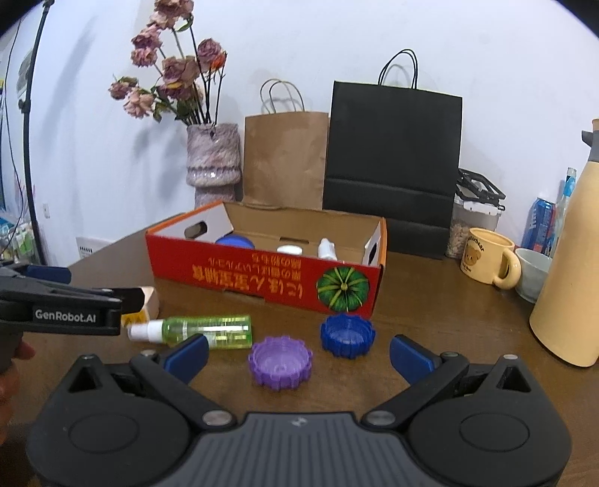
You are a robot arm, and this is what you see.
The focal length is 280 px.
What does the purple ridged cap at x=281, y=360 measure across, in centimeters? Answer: approx. 5.3 cm
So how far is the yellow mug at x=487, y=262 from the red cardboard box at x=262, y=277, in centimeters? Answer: approx. 37.5 cm
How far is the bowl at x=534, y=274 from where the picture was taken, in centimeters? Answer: approx. 33.2 cm
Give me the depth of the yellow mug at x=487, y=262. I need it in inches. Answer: approx. 15.9 in
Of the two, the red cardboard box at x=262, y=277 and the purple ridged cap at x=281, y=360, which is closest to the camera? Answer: the purple ridged cap
